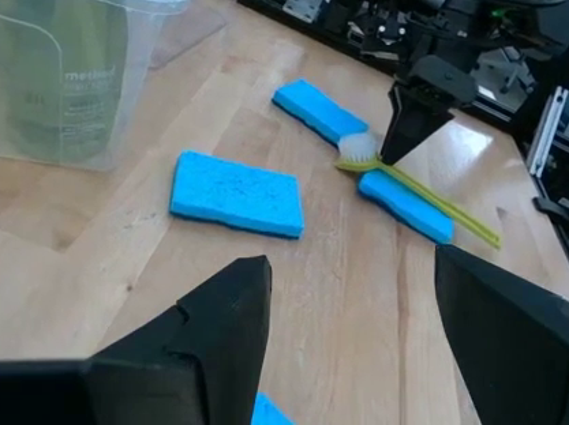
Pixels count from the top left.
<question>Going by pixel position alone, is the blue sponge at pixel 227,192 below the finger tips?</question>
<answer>No.</answer>
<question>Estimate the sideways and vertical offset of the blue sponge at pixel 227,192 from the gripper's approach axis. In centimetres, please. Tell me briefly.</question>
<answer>It's 7.5 centimeters to the left and 7.0 centimeters down.</answer>
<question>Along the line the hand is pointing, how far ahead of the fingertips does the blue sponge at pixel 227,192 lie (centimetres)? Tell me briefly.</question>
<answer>Roughly 22.9 centimeters.</answer>
